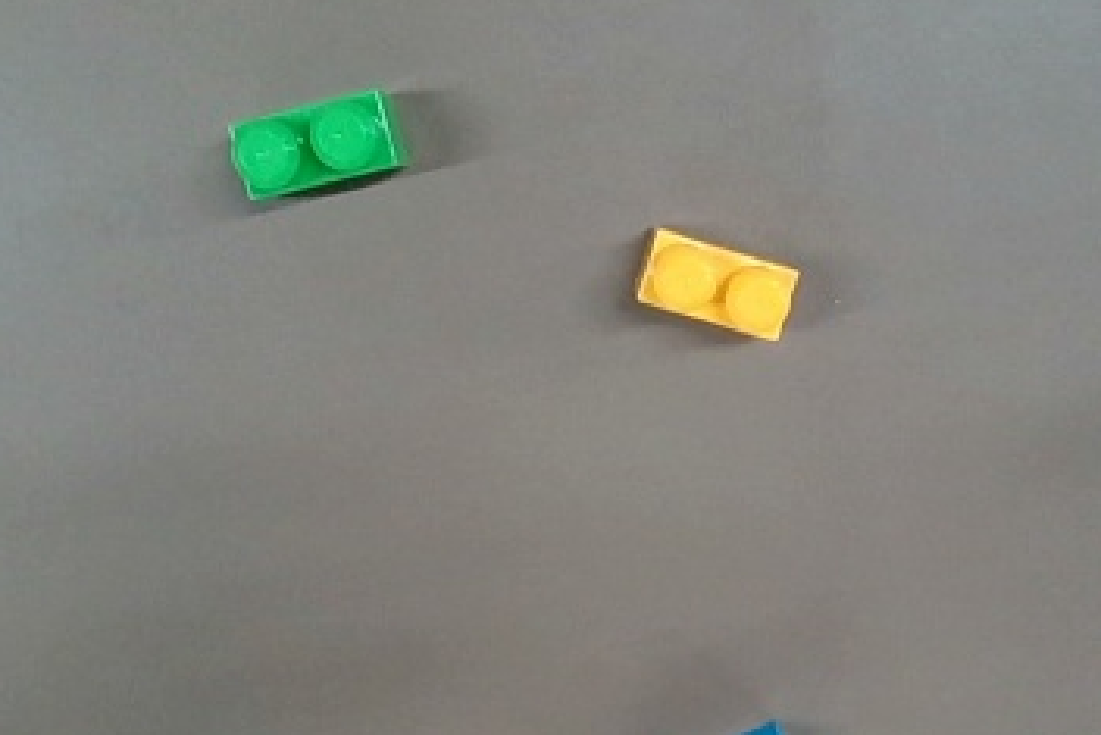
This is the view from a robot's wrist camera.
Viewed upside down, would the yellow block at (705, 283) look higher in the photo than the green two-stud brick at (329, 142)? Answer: Yes.
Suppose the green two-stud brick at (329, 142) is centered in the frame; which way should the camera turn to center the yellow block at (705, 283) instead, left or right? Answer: Right.
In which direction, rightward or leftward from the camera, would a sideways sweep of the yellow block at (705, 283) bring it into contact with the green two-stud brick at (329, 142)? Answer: Leftward.
